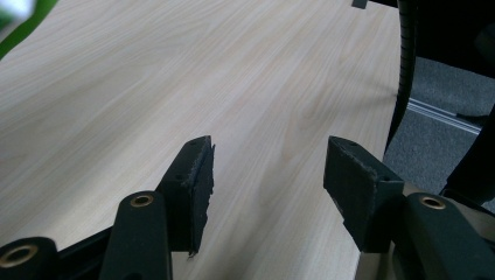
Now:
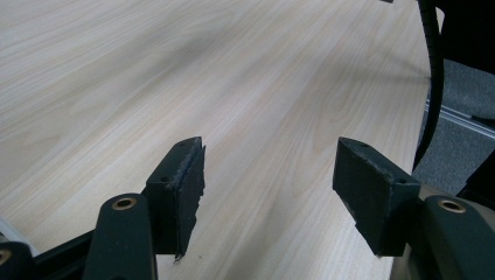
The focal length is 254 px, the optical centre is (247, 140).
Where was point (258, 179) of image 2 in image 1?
[226, 189]
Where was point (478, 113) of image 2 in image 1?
[462, 111]
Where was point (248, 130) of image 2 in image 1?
[217, 140]
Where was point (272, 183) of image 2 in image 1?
[239, 194]
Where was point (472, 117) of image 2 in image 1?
[457, 115]
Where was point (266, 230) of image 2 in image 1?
[232, 241]
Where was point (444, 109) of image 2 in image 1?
[429, 107]
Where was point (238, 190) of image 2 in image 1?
hidden
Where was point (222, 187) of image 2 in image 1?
hidden
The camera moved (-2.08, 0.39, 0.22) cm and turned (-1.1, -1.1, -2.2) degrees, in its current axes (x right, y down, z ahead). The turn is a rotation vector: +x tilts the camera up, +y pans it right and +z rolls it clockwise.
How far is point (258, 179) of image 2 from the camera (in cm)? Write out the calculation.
In image 1: (226, 189)
Lens distortion: small
Without the rotation = (226, 189) rotated by (1.1, 1.1, 2.2) degrees = (229, 183)
Parallax in x = 229 - 258 = -29 px
Pixels from centre = 229 - 247 = -18 px
Depth = (focal length · move right - pixels from centre · move ahead) / parallax = (254 · (-2.08) - (-18) · 0.22) / (-29) = (-528.32 - (-3.96)) / (-29) = -524.36 / (-29) = 18.1 cm
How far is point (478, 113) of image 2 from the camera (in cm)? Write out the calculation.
In image 1: (462, 111)
Lens distortion: small
Without the rotation = (462, 111) rotated by (1.1, 1.1, 2.2) degrees = (472, 114)
Parallax in x = 472 - 478 = -6 px, too small to triangulate
Depth ≈ 116.3 cm
